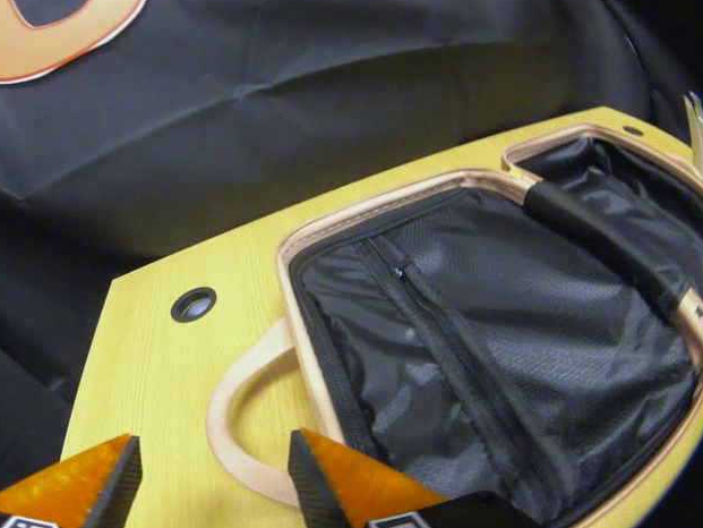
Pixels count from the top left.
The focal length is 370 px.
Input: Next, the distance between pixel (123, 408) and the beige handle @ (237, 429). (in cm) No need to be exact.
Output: About 11 centimetres
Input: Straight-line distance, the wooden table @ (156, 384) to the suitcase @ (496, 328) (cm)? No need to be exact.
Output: About 26 centimetres
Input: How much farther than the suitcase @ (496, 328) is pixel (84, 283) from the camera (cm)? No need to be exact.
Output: About 17 centimetres
